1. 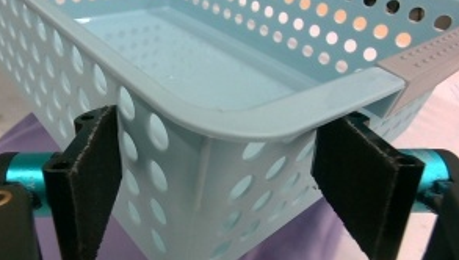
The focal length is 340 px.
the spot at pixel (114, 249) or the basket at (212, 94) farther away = The basket at (212, 94)
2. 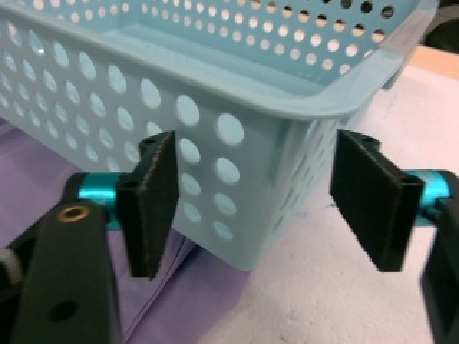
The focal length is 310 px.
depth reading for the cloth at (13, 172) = 22.2 cm
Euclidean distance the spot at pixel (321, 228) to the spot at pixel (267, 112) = 12.9 cm
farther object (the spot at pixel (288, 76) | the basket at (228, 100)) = The spot at pixel (288, 76)
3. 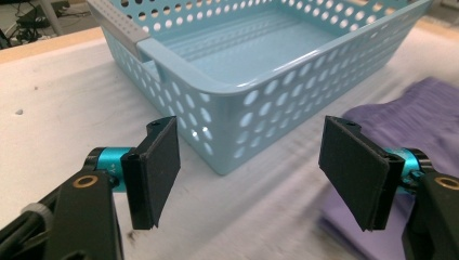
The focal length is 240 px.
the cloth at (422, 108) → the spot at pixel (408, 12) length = 8.7 cm
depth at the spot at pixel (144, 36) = 13.9 cm
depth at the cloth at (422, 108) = 20.3 cm
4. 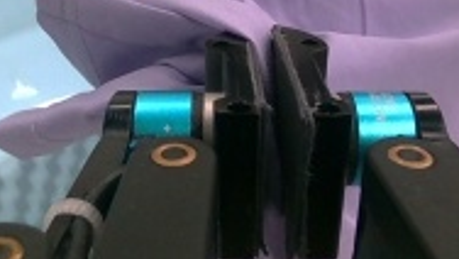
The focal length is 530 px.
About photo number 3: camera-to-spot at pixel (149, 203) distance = 7.0 cm
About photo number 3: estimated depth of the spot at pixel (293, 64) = 13.3 cm
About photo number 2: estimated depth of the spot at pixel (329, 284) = 16.7 cm
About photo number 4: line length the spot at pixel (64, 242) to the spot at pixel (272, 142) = 4.3 cm
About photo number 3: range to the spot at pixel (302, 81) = 15.4 cm
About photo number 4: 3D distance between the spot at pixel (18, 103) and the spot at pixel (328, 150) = 29.1 cm
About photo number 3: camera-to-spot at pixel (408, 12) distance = 20.8 cm
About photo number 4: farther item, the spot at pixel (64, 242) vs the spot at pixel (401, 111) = The spot at pixel (401, 111)
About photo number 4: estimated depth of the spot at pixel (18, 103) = 33.2 cm
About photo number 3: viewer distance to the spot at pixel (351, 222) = 14.7 cm
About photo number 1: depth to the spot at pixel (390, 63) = 12.0 cm
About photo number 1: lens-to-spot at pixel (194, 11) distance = 34.3 cm
